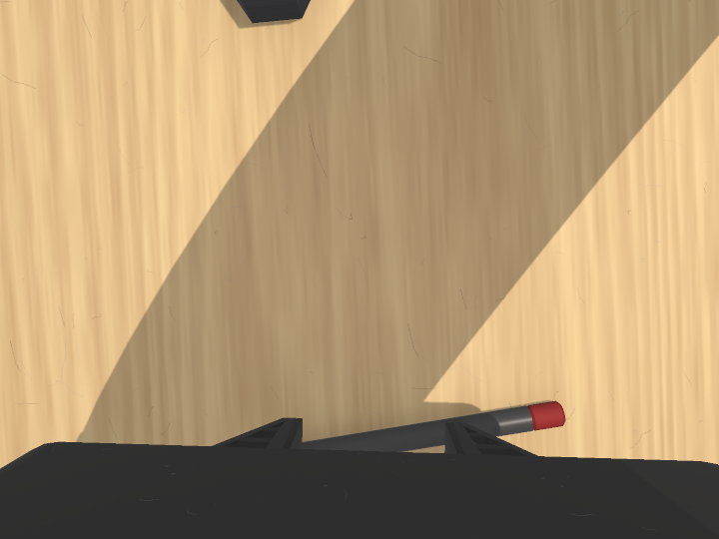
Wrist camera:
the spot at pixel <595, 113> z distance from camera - 7.0 inches.
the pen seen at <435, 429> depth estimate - 6.9 inches.
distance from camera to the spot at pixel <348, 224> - 7.2 inches.
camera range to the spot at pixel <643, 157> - 7.0 inches.
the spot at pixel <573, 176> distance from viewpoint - 7.0 inches.
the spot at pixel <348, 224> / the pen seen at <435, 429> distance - 3.2 inches.
